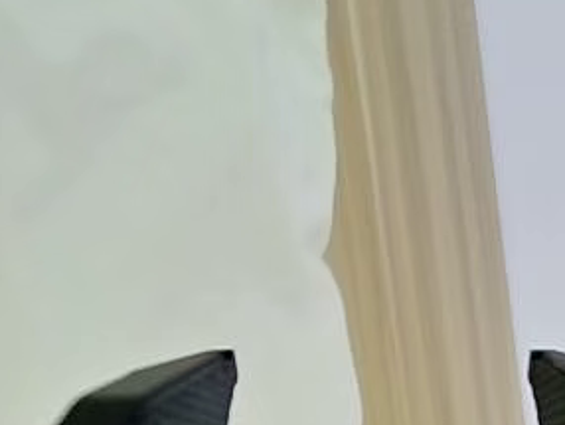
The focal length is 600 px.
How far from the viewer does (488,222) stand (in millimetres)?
596

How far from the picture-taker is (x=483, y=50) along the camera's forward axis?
631 mm

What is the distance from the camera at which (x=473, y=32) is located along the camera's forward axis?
0.63 meters

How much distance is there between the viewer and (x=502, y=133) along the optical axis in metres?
0.62

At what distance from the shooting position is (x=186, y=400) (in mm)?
79
